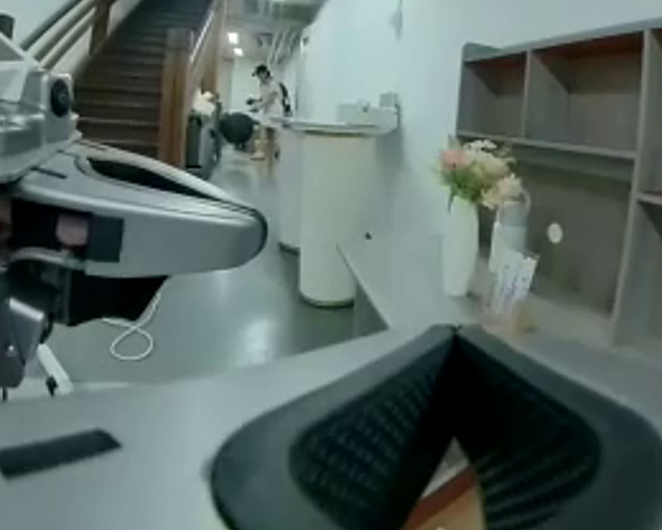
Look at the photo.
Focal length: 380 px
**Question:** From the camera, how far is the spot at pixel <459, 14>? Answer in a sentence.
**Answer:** It's roughly 1.12m from the lens.

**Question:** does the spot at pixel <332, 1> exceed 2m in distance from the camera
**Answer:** Yes.

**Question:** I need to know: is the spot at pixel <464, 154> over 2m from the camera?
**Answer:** No.

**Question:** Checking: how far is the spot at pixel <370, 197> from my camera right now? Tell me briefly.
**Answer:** 1.62m or so.

